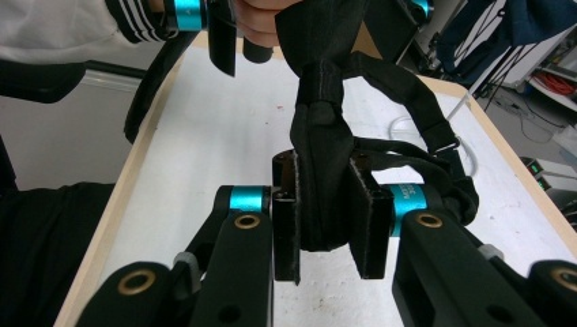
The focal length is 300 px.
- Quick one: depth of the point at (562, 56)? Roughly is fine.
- About 227 cm
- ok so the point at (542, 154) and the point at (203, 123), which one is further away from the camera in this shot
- The point at (542, 154)
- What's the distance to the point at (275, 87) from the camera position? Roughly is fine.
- About 44 cm
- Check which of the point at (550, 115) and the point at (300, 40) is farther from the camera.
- The point at (550, 115)
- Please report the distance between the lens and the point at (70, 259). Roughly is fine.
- About 34 cm
